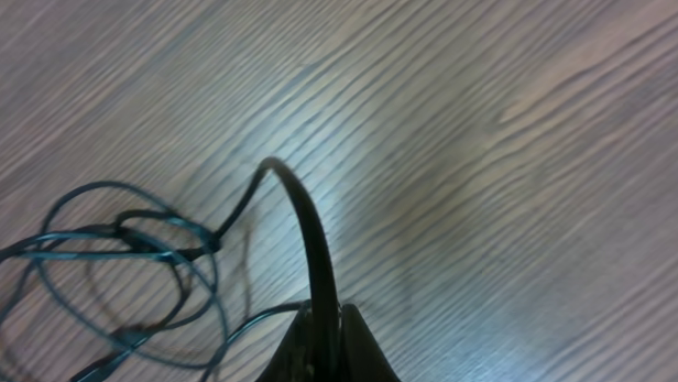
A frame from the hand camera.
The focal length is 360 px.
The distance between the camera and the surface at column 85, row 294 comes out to 11.0 inches.
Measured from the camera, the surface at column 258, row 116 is 10.6 inches away.
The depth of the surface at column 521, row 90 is 10.2 inches.
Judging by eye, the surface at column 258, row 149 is 10.6 inches from the camera.
